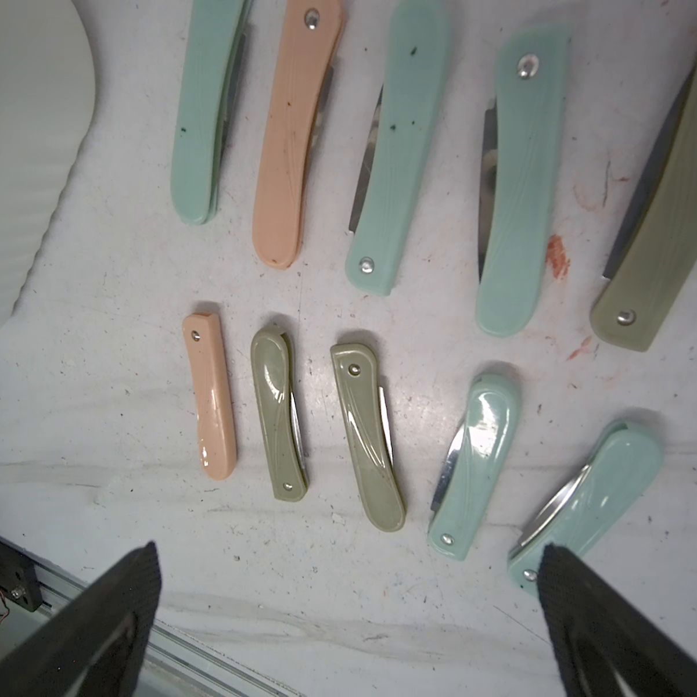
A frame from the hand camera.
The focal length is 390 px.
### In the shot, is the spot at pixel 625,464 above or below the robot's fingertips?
above

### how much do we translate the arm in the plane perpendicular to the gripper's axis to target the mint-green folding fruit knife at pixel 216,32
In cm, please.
5.3 cm to the left, 12.3 cm up

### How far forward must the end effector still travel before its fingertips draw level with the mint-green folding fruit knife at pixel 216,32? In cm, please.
approximately 12.8 cm

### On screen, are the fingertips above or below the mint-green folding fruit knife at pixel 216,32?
below

